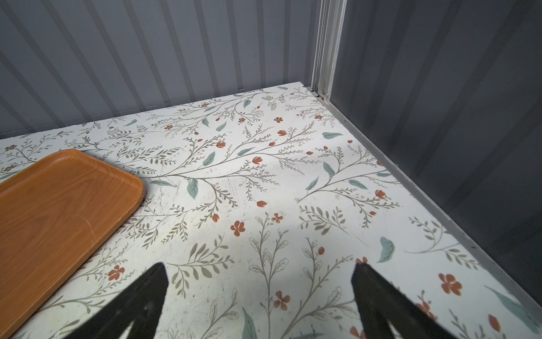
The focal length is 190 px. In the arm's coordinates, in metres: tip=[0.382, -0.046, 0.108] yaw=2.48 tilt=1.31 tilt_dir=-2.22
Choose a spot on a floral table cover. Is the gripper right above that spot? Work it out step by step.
Floral table cover: pixel (271, 202)
Going straight down, the gripper lands at: (269, 322)
Offset right in the picture ≈ 0.004 m
Offset up in the picture ≈ 0.110 m
Picture right, in the arm's axes = (cos(yaw), sin(yaw)) = (cos(2.48), sin(2.48)) = (-0.789, 0.614)
Picture up, in the arm's axes = (-sin(yaw), cos(yaw)) = (-0.614, -0.789)
Move = offset right * picture right + offset up * picture up = 0.004 * (-0.789, 0.614) + 0.110 * (-0.614, -0.789) = (-0.071, -0.084) m
Target = tip + move = (0.382, -0.046) + (-0.071, -0.084) = (0.311, -0.130) m
Distance to move = sqrt((-0.071)^2 + (-0.084)^2) = 0.110 m
Lined up (within 0.02 m)? 0.110 >= 0.02, so no
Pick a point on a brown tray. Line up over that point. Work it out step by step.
Brown tray: pixel (70, 199)
Going straight down, the gripper lands at: (269, 322)
Offset right in the picture ≈ -0.259 m
Offset up in the picture ≈ 0.120 m
Picture right, in the arm's axes = (cos(yaw), sin(yaw)) = (cos(2.48), sin(2.48)) = (-0.789, 0.614)
Picture up, in the arm's axes = (-sin(yaw), cos(yaw)) = (-0.614, -0.789)
Move = offset right * picture right + offset up * picture up = -0.259 * (-0.789, 0.614) + 0.120 * (-0.614, -0.789) = (0.131, -0.254) m
Target = tip + move = (0.382, -0.046) + (0.131, -0.254) = (0.513, -0.300) m
Distance to move = sqrt(0.131^2 + (-0.254)^2) = 0.286 m
Lined up before moving (within 0.02 m)? 0.286 >= 0.02, so no
